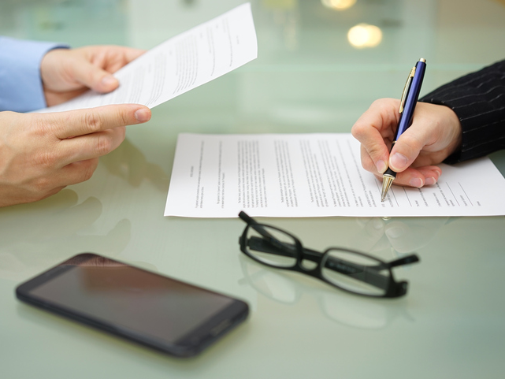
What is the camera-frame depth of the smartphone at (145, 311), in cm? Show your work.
Edge pixels: (40, 274), (226, 333)
True size parallel to the image plane ≈ 12.6 cm
Apparent size = √((226 - 40)² + (333 - 274)²) = 195 px
Focal length ≈ 870 px
Depth = focal length × true size / apparent size = 870 × 12.6 / 195 = 56.2 cm
